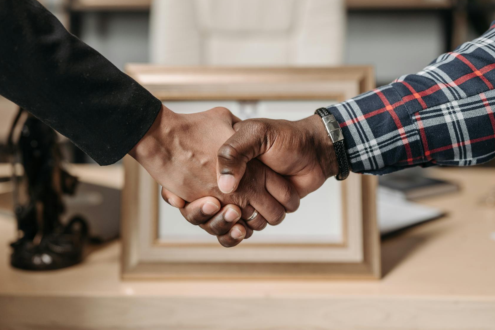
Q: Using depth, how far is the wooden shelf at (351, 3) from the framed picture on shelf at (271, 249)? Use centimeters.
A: Estimated: 152.4 centimeters.
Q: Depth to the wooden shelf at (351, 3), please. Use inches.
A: 90.0 inches.
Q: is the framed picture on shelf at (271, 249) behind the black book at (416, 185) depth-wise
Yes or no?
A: no
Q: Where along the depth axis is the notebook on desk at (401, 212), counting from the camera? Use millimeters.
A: Roughly 1088 millimeters from the viewpoint.
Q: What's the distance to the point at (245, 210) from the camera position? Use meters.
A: I'd say 0.916 meters.
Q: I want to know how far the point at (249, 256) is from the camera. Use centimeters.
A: Its depth is about 90.4 centimeters.
